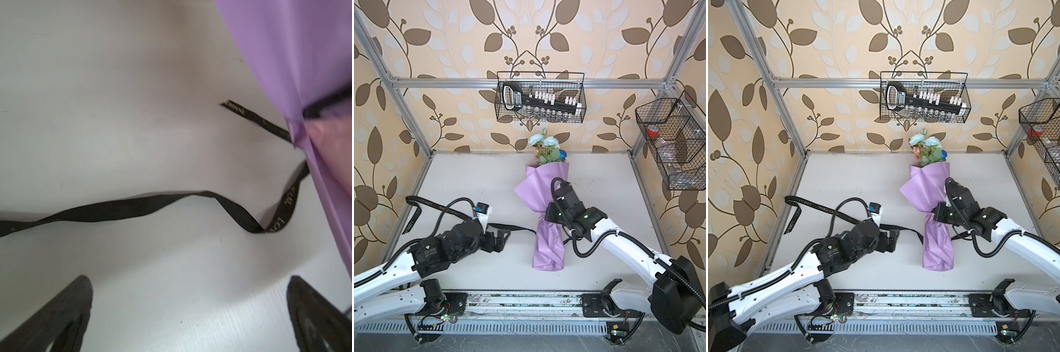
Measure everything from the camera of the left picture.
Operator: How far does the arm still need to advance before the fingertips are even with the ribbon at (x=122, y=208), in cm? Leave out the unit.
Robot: 15.5
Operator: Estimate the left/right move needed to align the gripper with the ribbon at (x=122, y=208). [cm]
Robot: 8.7 left
